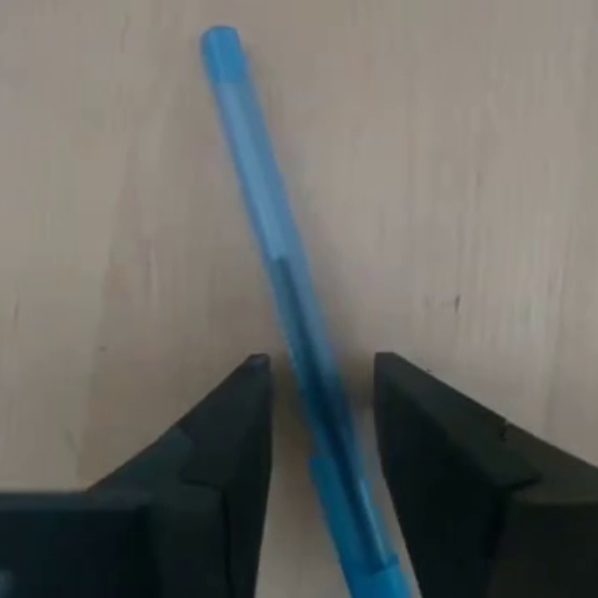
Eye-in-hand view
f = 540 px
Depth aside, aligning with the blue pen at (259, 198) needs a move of 1.2 cm to the left and 3.8 cm up.
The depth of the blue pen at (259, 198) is 9.9 cm.
